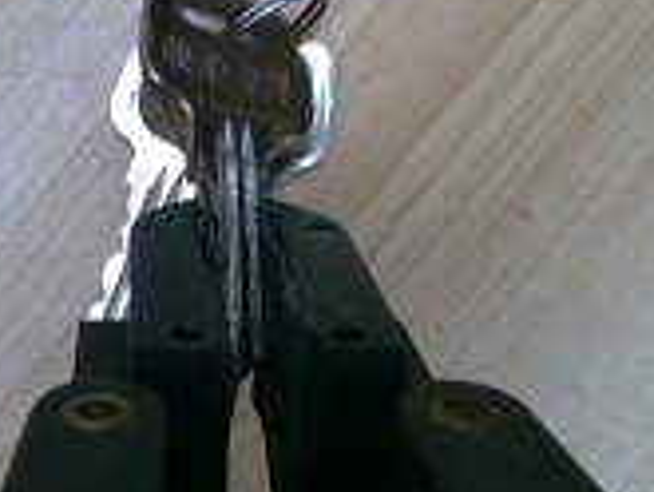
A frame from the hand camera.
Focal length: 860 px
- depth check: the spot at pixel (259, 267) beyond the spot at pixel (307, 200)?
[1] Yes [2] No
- 2
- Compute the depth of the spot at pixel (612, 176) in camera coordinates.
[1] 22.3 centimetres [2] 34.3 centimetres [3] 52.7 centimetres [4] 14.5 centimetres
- 4
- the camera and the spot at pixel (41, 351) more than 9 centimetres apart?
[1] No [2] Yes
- 2
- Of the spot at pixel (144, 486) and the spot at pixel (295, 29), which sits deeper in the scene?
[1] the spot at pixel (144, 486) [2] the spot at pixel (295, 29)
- 2
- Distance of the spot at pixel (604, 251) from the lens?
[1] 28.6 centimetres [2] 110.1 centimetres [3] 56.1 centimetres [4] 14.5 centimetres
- 4
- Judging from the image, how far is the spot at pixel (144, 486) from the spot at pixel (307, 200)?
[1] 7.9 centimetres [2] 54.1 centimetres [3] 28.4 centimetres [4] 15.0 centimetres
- 1
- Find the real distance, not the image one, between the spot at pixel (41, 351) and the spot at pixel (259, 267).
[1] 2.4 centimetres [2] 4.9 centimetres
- 2
